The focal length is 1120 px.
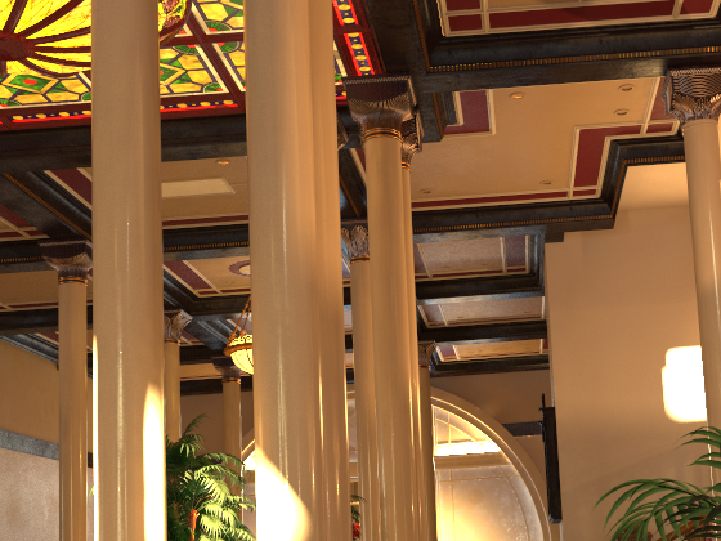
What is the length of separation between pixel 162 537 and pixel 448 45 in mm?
6691

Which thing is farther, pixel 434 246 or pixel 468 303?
pixel 468 303

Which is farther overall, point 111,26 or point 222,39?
point 222,39

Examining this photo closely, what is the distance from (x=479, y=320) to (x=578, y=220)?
23.7 feet

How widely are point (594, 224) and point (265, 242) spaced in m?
10.7

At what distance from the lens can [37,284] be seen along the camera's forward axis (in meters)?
19.2

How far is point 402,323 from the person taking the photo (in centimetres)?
1073

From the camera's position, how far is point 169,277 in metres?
18.9

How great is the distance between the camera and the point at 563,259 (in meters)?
16.7

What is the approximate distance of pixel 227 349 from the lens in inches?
712

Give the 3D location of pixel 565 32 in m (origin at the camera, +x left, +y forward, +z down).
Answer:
(-1.96, 10.99, -2.28)

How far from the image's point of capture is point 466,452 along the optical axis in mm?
27152

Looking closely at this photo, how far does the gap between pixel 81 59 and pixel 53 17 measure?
847mm

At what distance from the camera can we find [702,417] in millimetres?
15763

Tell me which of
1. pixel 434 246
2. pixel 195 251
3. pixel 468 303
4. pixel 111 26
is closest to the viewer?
pixel 111 26

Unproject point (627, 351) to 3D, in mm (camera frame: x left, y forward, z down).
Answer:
(-3944, 16189, 1162)

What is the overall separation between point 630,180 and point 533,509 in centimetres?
1309

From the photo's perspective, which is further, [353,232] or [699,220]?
[353,232]

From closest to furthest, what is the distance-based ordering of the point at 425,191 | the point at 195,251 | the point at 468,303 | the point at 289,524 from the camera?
the point at 289,524 → the point at 425,191 → the point at 195,251 → the point at 468,303

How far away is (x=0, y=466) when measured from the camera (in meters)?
21.6

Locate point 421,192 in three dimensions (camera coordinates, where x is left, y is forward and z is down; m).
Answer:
(-0.83, 15.38, -1.03)

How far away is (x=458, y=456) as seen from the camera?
27.1 m

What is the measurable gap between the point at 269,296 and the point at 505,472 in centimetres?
2190
